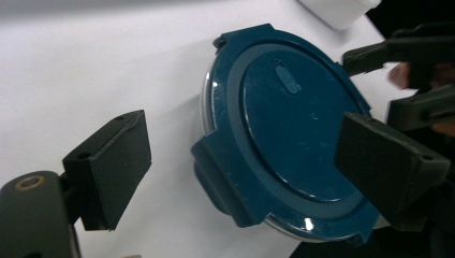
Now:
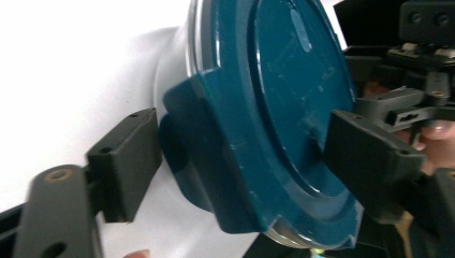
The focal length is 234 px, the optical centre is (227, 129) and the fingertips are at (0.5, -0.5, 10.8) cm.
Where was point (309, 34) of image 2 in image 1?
[297, 78]
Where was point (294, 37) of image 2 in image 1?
[280, 87]
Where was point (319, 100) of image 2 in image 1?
[314, 126]
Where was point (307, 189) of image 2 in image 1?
[301, 195]
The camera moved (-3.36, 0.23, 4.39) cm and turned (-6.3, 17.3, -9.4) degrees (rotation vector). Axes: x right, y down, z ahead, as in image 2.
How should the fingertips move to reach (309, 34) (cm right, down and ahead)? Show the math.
Same point in image 1: (297, 78)
Lens distortion: small
Corrected for the turn = (297, 78) rotated by (6.3, -17.3, 9.4) degrees = (235, 60)
Disparity in x = 235 − 309 = -74 px
Pixels from centre = 235 − 227 = 8 px
Depth = (focal length × move right − pixels from centre × move ahead) / disparity = (234 × (-3.36) − 8 × 4.39) / (-74) = (-786.24 − 35.12) / (-74) = -821.36 / (-74) = 11.1 cm
Right of the camera = (x − centre x) × depth / focal length = (309 − 227) × 11.1 / 234 = 3.9 cm
Down from the camera = (y − centre y) × depth / focal length = (34 − 129) × 11.1 / 234 = -4.5 cm
From the fingertips = (right, down, depth) − fingertips = (3.9, -4.5, 11.1) − (0.5, -0.5, 10.8) = (3.4, -4.0, 0.3) cm
Between the fingers? no
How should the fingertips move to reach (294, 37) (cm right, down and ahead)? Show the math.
Same point in image 1: (280, 87)
Lens distortion: small
Corrected for the turn = (280, 87) rotated by (6.3, -17.3, 9.4) degrees = (217, 65)
Disparity in x = 217 − 294 = -77 px
Pixels from centre = 217 − 227 = -10 px
Depth = (focal length × move right − pixels from centre × move ahead) / disparity = (234 × (-3.36) − (-10) × 4.39) / (-77) = (-786.24 − (-43.9)) / (-77) = -742.34 / (-77) = 9.6 cm
Right of the camera = (x − centre x) × depth / focal length = (294 − 227) × 9.6 / 234 = 2.7 cm
Down from the camera = (y − centre y) × depth / focal length = (37 − 129) × 9.6 / 234 = -3.8 cm
From the fingertips = (right, down, depth) − fingertips = (2.7, -3.8, 9.6) − (0.5, -0.5, 10.8) = (2.2, -3.3, -1.2) cm
Between the fingers? no
